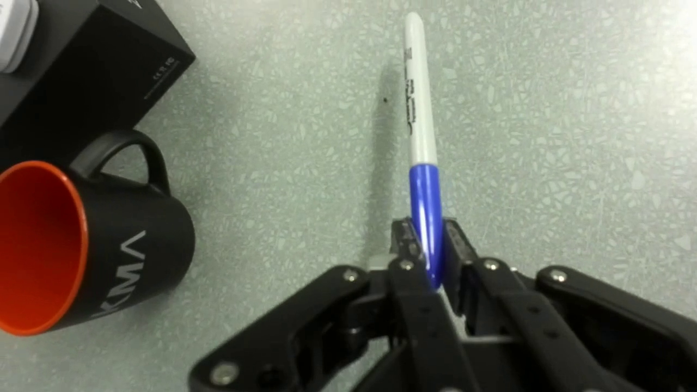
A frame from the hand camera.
| the surface at x=85, y=238/the surface at x=117, y=360 closer to camera | the surface at x=85, y=238 |
| the surface at x=297, y=181 camera distance | 0.249 m |
| more distant of the surface at x=469, y=282 / the pen at pixel x=417, y=103 | the pen at pixel x=417, y=103 |
| the surface at x=99, y=349 depth (from camera) | 0.293 m |
| the surface at x=650, y=344 range from camera | 0.096 m |
| the surface at x=329, y=232 distance from lens | 0.239 m |
